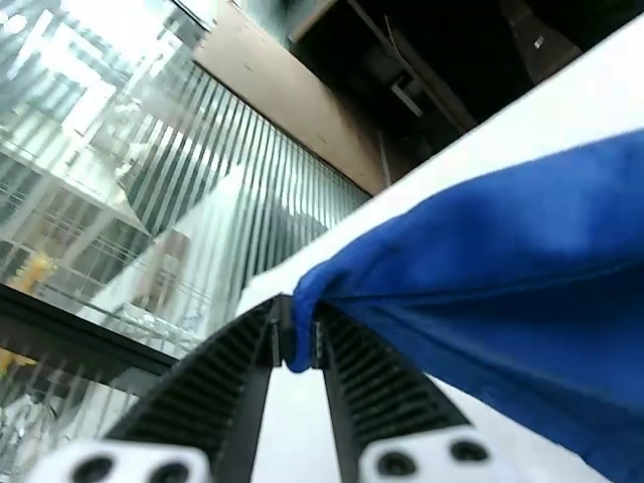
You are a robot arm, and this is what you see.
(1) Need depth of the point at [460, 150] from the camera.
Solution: The point at [460, 150] is at a depth of 580mm.
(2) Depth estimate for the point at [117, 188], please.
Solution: The camera is separated from the point at [117, 188] by 1016mm.
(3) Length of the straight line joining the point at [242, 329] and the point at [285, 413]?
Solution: The estimated distance from the point at [285, 413] to the point at [242, 329] is 467mm.
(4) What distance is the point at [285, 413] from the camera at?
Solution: The depth of the point at [285, 413] is 543mm.
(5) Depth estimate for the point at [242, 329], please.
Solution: The estimated depth of the point at [242, 329] from the camera is 114mm.
